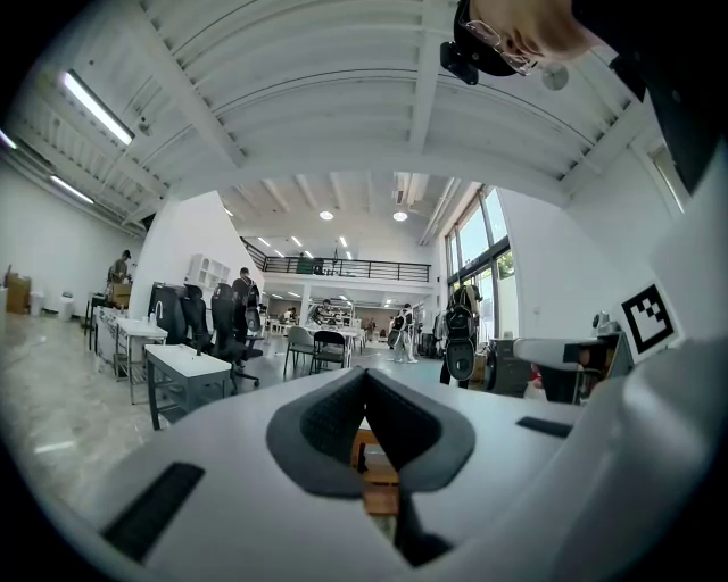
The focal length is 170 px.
<question>Compare the depth of pixel (274, 252) and pixel (218, 375). Which is farther? Use a full sentence.</question>
<answer>Checking pixel (274, 252) against pixel (218, 375), the farther from the camera turns out to be pixel (274, 252).</answer>
<question>What is the distance between the camera and pixel (215, 351)? Use m. Use a full sentence.</question>
<answer>From where the picture was taken, pixel (215, 351) is about 1.36 m away.</answer>
<question>Does pixel (460, 193) or pixel (519, 324) sit farther from the camera? Use a full sentence.</question>
<answer>Measured from the camera, the farther of pixel (460, 193) and pixel (519, 324) is pixel (460, 193).</answer>
<question>What is the distance between the camera and pixel (295, 350)? Use m. Use a full sentence.</question>
<answer>From the viewpoint of this photo, pixel (295, 350) is 2.41 m away.</answer>
<question>What is the Euclidean distance between pixel (295, 350) and pixel (347, 149)? Use m. Use a full sentence.</question>
<answer>From pixel (295, 350) to pixel (347, 149) it is 2.63 m.</answer>
<question>How far does pixel (347, 149) lie from the point of view of this shot? Use m. Use a full sentence.</question>
<answer>Looking through the camera, pixel (347, 149) is about 1.30 m away.</answer>
<question>If I drew a straight line from pixel (218, 375) to pixel (519, 324), how long would it be? Use m. Use a full sentence.</question>
<answer>The distance from pixel (218, 375) to pixel (519, 324) is 3.60 m.</answer>
